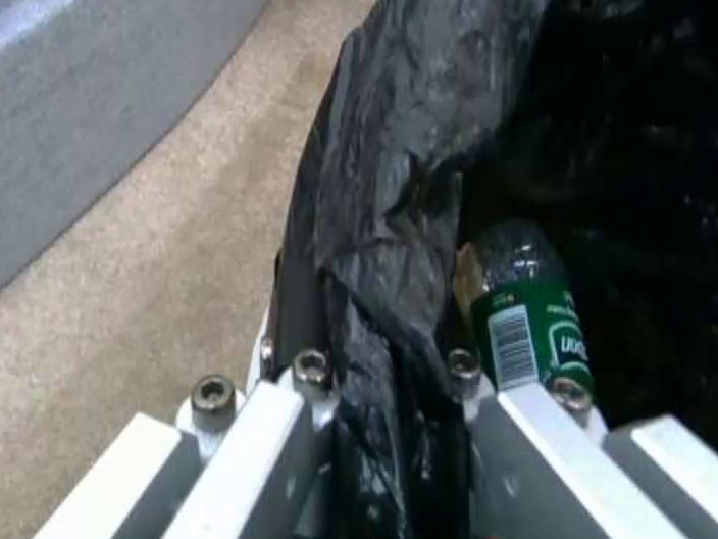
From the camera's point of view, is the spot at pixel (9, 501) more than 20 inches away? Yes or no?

No.

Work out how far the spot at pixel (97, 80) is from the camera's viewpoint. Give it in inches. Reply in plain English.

Looking through the camera, the spot at pixel (97, 80) is about 17.5 inches away.

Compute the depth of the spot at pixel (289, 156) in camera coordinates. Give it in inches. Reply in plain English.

The camera is separated from the spot at pixel (289, 156) by 23.0 inches.

